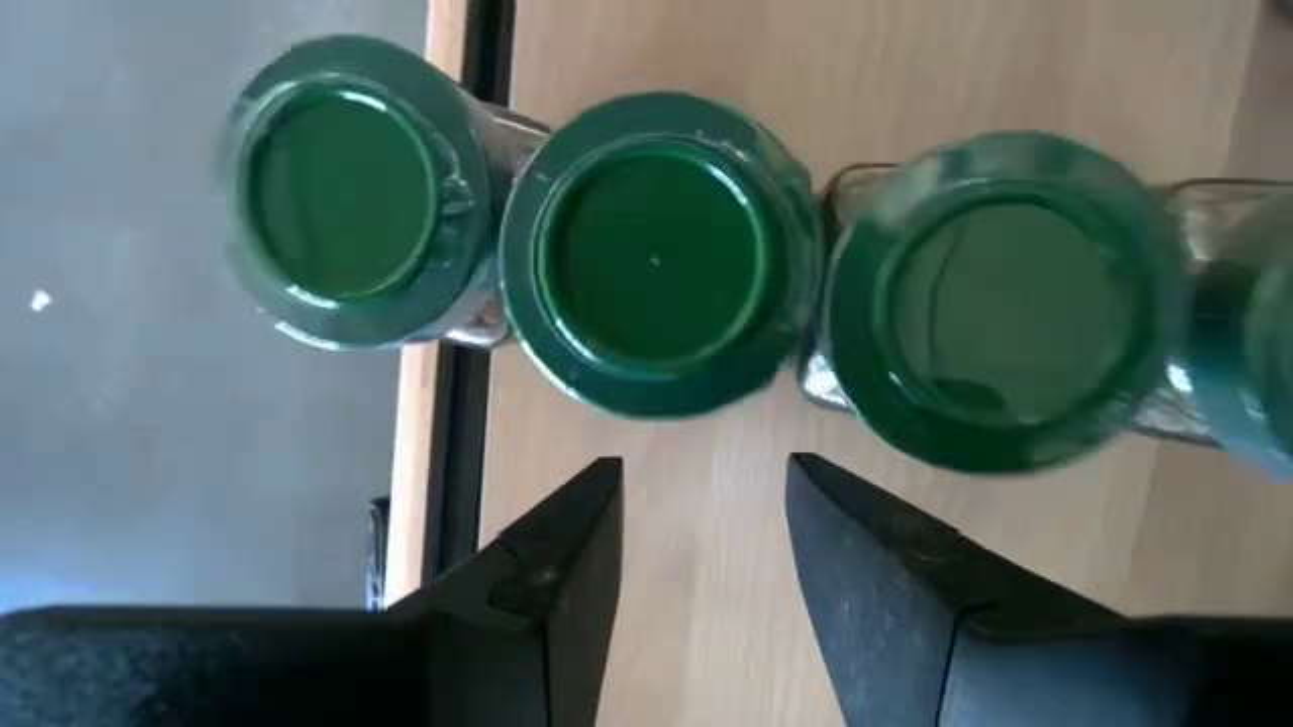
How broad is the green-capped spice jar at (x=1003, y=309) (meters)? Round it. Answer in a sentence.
Measured across, the green-capped spice jar at (x=1003, y=309) comes to 0.04 m.
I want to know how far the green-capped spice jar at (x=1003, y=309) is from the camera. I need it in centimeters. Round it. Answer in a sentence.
Looking through the camera, the green-capped spice jar at (x=1003, y=309) is about 8 cm away.
